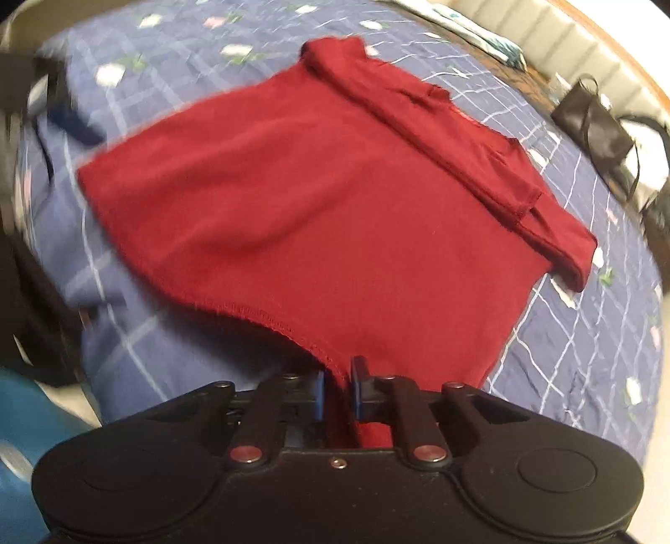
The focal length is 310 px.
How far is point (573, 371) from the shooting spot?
0.254 meters

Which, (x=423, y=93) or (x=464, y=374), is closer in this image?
(x=464, y=374)

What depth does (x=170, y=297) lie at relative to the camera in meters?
0.163

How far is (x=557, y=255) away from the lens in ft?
0.958

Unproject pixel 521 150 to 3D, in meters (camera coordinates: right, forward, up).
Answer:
(0.273, 0.378, 0.208)

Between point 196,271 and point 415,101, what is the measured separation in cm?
34.4

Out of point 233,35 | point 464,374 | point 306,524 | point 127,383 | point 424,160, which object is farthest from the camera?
point 233,35

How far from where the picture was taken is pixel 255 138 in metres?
0.227

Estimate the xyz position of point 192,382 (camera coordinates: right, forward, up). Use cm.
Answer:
(-8.1, 15.3, -5.1)

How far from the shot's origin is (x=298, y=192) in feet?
0.724

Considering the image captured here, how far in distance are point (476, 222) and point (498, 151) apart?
172 mm

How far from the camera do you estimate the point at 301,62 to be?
314 mm

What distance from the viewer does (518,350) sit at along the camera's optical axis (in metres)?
0.238

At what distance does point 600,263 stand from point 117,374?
599mm

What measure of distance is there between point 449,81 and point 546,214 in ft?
1.063

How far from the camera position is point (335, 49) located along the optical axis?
12.81 inches

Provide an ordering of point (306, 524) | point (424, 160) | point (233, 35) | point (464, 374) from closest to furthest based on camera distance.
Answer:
point (306, 524)
point (464, 374)
point (424, 160)
point (233, 35)

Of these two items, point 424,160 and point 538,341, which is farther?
point 424,160

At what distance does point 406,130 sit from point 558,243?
21.8 cm

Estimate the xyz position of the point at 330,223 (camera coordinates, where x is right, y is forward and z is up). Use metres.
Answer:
(-0.006, 0.216, 0.046)

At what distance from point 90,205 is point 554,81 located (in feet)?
5.861

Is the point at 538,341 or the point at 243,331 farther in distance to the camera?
the point at 538,341

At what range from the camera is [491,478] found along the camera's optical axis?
4.5 cm
